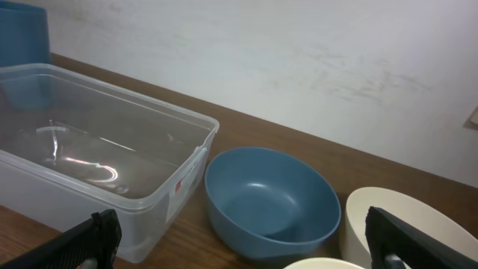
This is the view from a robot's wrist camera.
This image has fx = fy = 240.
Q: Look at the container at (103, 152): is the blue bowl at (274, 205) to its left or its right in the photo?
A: right
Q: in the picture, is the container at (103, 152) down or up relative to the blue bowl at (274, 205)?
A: up
